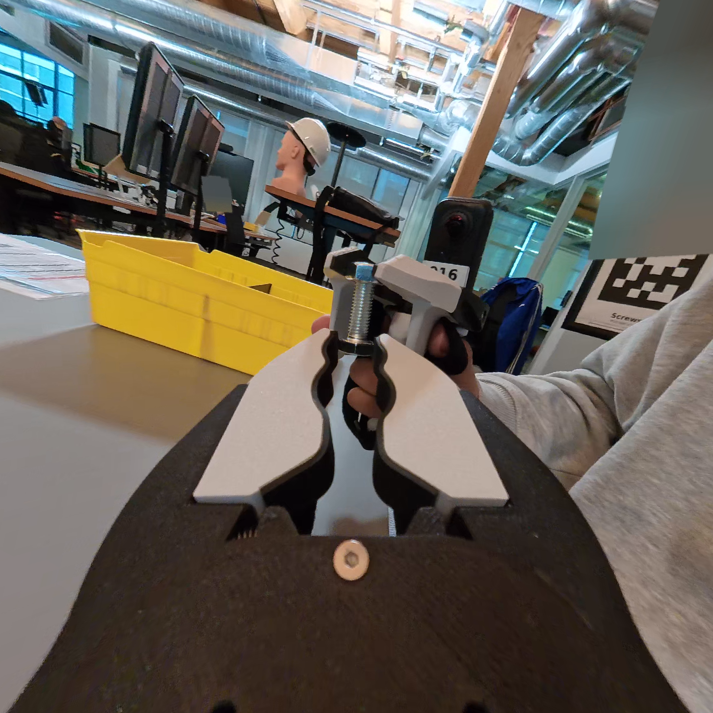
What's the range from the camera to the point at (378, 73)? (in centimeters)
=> 377 centimeters
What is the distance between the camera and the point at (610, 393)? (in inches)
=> 12 inches
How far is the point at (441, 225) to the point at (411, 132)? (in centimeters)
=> 525 centimeters
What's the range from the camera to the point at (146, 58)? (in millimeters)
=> 769 millimeters
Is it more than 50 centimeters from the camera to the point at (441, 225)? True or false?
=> False
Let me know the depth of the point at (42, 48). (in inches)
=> 195 inches
